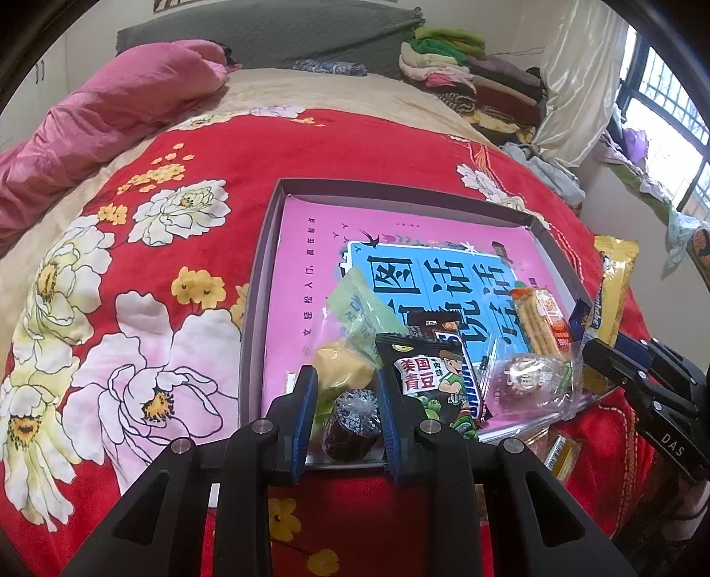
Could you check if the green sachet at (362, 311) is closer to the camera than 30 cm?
Yes.
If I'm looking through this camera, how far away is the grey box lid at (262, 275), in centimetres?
17.4 cm.
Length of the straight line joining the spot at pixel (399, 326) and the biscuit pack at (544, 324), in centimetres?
12.4 cm.
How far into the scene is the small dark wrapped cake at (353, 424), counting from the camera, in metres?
0.109 m.
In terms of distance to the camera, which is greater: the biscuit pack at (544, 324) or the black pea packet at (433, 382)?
The biscuit pack.
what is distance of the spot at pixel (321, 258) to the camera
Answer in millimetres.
212 mm.
